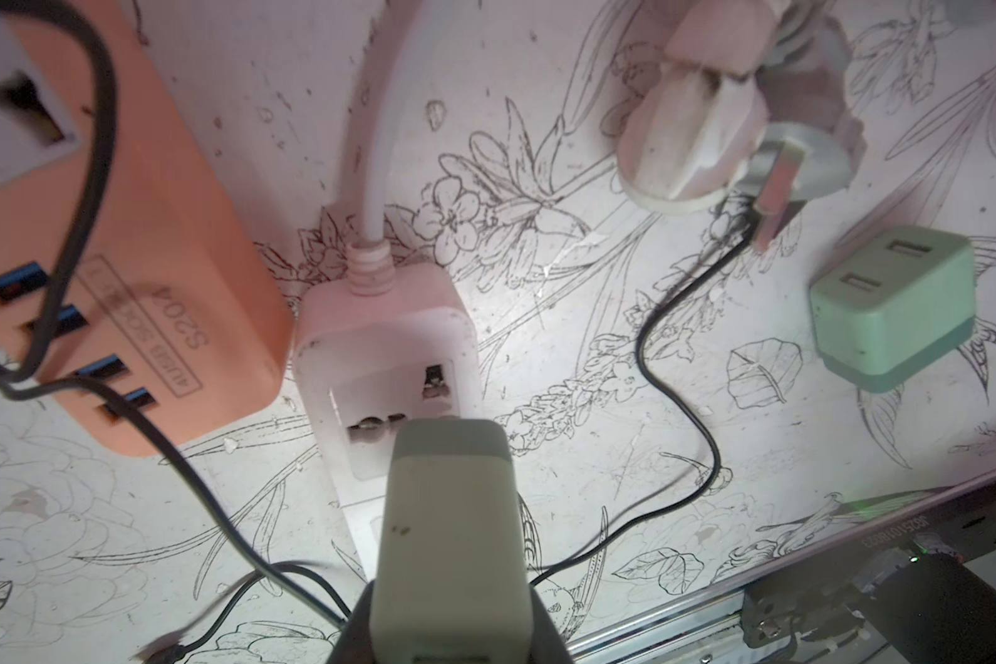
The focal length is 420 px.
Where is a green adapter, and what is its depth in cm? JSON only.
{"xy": [892, 304], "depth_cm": 14.8}
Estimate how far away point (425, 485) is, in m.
0.081
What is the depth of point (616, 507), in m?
0.213
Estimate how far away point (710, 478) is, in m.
0.212
